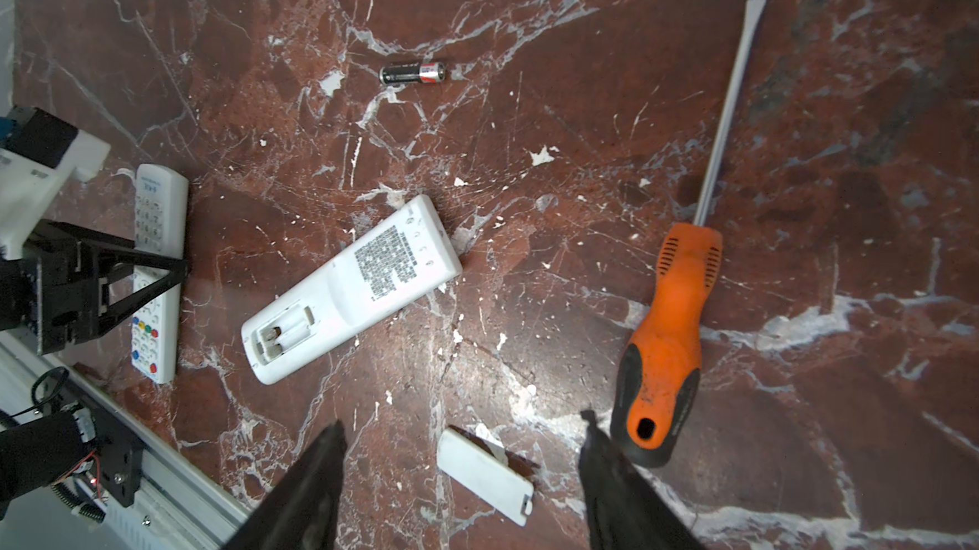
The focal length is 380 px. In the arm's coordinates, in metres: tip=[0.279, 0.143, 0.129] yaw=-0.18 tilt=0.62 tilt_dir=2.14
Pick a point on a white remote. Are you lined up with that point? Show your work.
White remote: at (352, 285)
Spot straight below the gripper: (552, 323)
Error right in the image ≈ -0.121 m
Error up in the image ≈ 0.015 m
Image right, in the arm's axes = (cos(yaw), sin(yaw)) = (cos(-0.18), sin(-0.18)) = (0.984, -0.179)
Image up, in the arm's axes = (-sin(yaw), cos(yaw)) = (0.179, 0.984)
Move = error right × image right + error up × image up = -0.121 × (0.984, -0.179) + 0.015 × (0.179, 0.984) = (-0.116, 0.036) m
New position = tip + move = (0.279, 0.143) + (-0.116, 0.036) = (0.163, 0.179) m
Distance to move = √((-0.116)² + 0.036²) = 0.121 m
Lined up (within 0.02 m)? 0.121 ≥ 0.02, so no
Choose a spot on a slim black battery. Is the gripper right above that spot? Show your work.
Slim black battery: at (413, 73)
Spot straight below the gripper: (552, 323)
Error right in the image ≈ -0.079 m
Error up in the image ≈ 0.135 m
Image right, in the arm's axes = (cos(yaw), sin(yaw)) = (cos(-0.18), sin(-0.18)) = (0.984, -0.179)
Image up, in the arm's axes = (-sin(yaw), cos(yaw)) = (0.179, 0.984)
Move = error right × image right + error up × image up = -0.079 × (0.984, -0.179) + 0.135 × (0.179, 0.984) = (-0.054, 0.147) m
New position = tip + move = (0.279, 0.143) + (-0.054, 0.147) = (0.225, 0.290) m
Distance to move = √((-0.054)² + 0.147²) = 0.157 m
Lined up (within 0.02 m)? 0.157 ≥ 0.02, so no
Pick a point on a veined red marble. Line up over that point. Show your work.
Veined red marble: at (572, 9)
Spot straight below the gripper: (552, 323)
Error right in the image ≈ 0.011 m
Error up in the image ≈ 0.153 m
Image right, in the arm's axes = (cos(yaw), sin(yaw)) = (cos(-0.18), sin(-0.18)) = (0.984, -0.179)
Image up, in the arm's axes = (-sin(yaw), cos(yaw)) = (0.179, 0.984)
Move = error right × image right + error up × image up = 0.011 × (0.984, -0.179) + 0.153 × (0.179, 0.984) = (0.038, 0.149) m
New position = tip + move = (0.279, 0.143) + (0.038, 0.149) = (0.317, 0.292) m
Distance to move = √(0.038² + 0.149²) = 0.154 m
Lined up already (within 0.02 m)? 0.154 ≥ 0.02, so no
